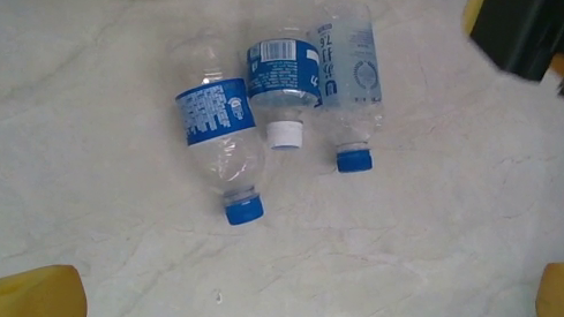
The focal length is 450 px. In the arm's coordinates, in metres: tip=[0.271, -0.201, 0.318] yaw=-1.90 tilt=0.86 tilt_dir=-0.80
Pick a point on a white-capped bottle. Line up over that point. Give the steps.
White-capped bottle: at (280, 84)
Spot straight below the gripper: (126, 263)
Error right in the picture: about 0.101 m
Error up in the picture: about 0.141 m
Picture right, in the arm's axes = (cos(yaw), sin(yaw)) = (cos(-1.90), sin(-1.90)) = (-0.323, -0.946)
Picture up, in the arm's axes = (-sin(yaw), cos(yaw)) = (0.946, -0.323)
Move = error right * picture right + error up * picture up = 0.101 * (-0.323, -0.946) + 0.141 * (0.946, -0.323) = (0.101, -0.141) m
Target = tip + move = (0.271, -0.201) + (0.101, -0.141) = (0.372, -0.342) m
Length of the move = sqrt(0.101^2 + (-0.141)^2) = 0.173 m
Lined up before the move (within 0.02 m)? 0.173 >= 0.02, so no
